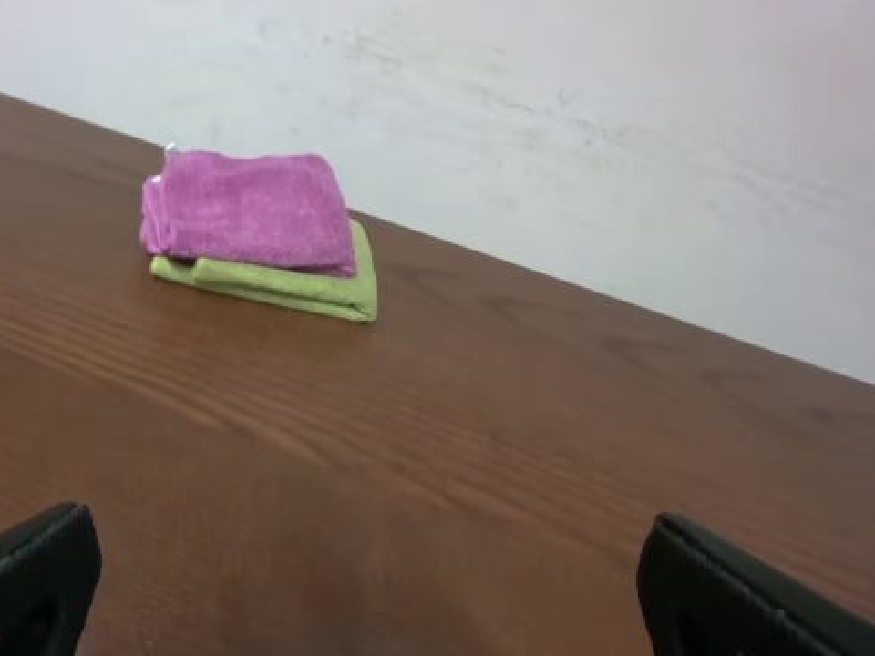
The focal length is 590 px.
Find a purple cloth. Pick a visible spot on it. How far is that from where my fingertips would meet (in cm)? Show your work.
Where the fingertips would meet: at (359, 539), depth ≈ 9.5 cm
Purple cloth: at (237, 210), depth ≈ 44.0 cm
Forward = object depth − fingertip depth = 44.0 − 9.5 = 34.5 cm
Right of the fingertips ≈ -9.4 cm
Down from the fingertips ≈ -12.2 cm
Distance = √(forward² + right² + down²) = √(34.5² + (-9.4)² + (-12.2)²) = 37.8 cm
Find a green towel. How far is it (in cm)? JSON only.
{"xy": [327, 294], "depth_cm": 44.0}
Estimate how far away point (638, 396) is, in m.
0.472
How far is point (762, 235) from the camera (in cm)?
58.5
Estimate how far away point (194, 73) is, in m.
0.629
